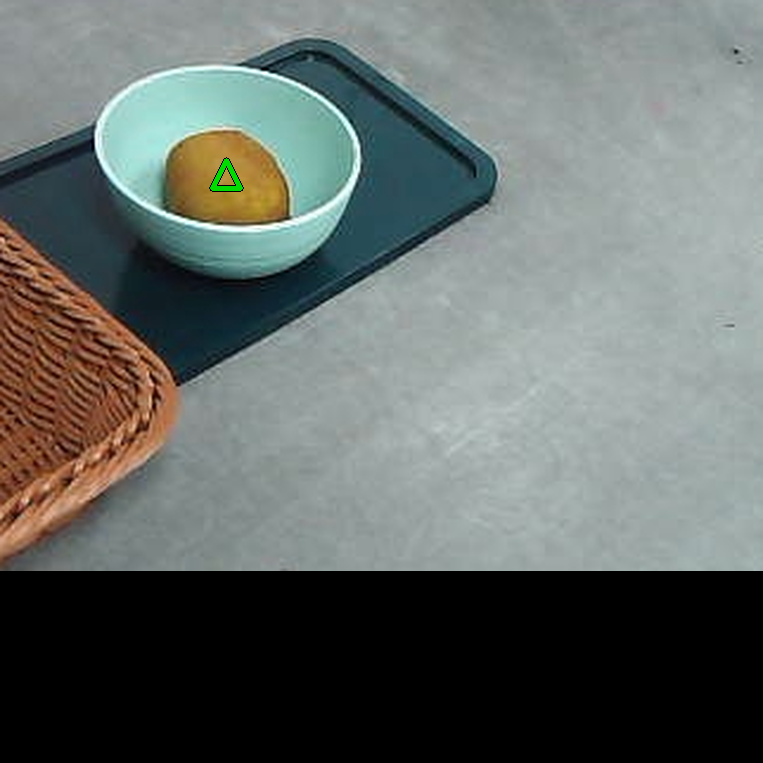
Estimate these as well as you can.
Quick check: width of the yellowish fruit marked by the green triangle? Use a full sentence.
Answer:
The real-world width of the yellowish fruit marked by the green triangle is close to 56 mm.
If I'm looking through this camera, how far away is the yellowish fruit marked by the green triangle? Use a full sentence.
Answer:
The yellowish fruit marked by the green triangle appears at a camera distance of 500 mm.
